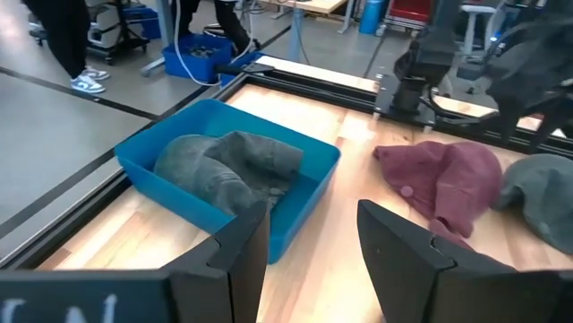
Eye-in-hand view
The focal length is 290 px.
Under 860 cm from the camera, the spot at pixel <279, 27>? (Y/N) Y
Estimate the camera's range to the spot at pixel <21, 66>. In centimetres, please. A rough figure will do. 241 cm
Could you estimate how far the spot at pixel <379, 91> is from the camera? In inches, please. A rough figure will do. 26 in
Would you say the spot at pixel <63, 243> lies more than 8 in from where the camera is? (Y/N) Y
